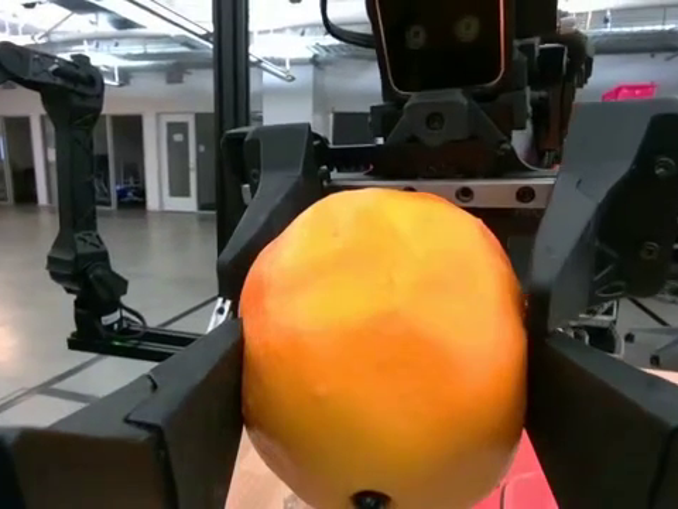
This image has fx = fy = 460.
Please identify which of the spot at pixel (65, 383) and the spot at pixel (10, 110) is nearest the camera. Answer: The spot at pixel (65, 383) is closest.
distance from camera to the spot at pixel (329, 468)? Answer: Approximately 0.3 ft.
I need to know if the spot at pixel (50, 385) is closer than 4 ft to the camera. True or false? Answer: False.
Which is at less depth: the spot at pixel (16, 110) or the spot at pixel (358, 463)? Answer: Should be the spot at pixel (358, 463).
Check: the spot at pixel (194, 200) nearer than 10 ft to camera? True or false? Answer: False.
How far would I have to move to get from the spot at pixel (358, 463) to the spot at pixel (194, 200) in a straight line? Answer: They're about 18.7 ft apart.
